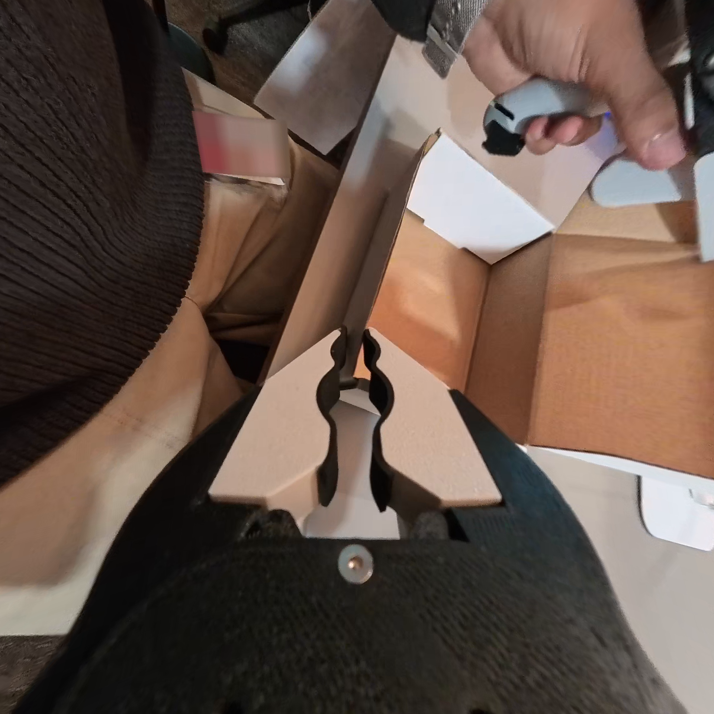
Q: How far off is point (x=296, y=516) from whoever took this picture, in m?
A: 0.071
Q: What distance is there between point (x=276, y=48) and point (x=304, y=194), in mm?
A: 1164
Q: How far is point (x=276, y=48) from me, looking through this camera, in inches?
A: 39.7
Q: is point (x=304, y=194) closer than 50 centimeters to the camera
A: yes
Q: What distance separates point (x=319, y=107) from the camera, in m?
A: 0.727
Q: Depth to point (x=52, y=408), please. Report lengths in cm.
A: 15.9
